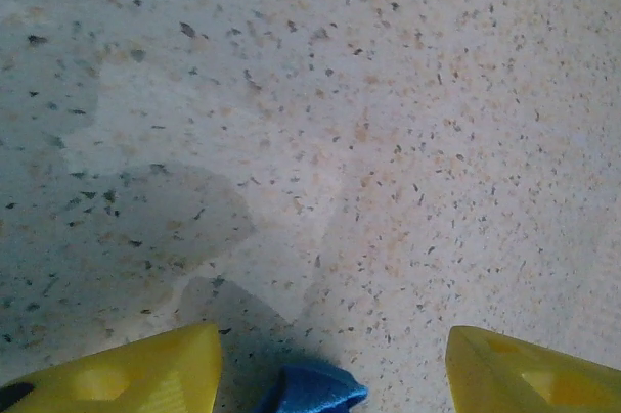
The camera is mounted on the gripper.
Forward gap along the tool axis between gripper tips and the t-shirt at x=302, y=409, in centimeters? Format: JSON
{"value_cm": 0.9}
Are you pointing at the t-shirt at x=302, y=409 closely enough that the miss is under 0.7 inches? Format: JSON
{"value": false}
